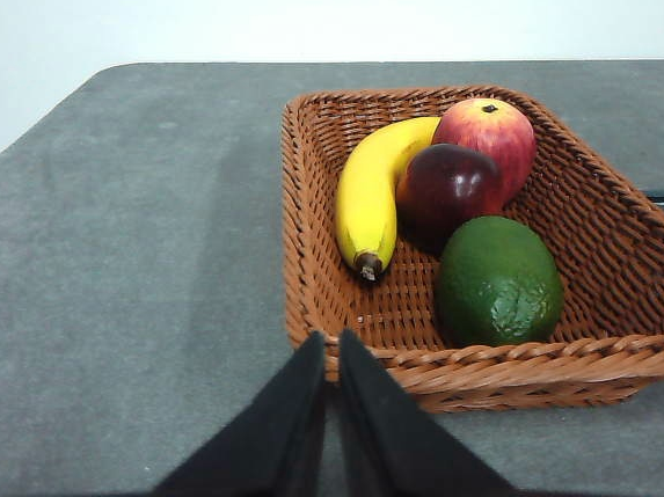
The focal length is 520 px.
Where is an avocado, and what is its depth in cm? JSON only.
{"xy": [498, 282], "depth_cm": 23.4}
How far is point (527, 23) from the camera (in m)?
0.688
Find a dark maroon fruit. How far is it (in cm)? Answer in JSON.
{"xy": [449, 184], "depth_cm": 30.0}
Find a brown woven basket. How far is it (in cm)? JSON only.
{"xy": [497, 364], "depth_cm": 18.9}
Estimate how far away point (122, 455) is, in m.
0.226
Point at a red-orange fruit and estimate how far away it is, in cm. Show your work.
Position in the image: (488, 138)
Edge pixels: (452, 105), (529, 174)
Size in pixels = sqrt((529 - 452)^2 + (174 - 105)^2) = 103 px
True size ≈ 6.9 cm
Distance from the camera = focal length * true size / size in pixels = 520 * 6.9 / 103 = 34.8 cm
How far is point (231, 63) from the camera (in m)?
0.704
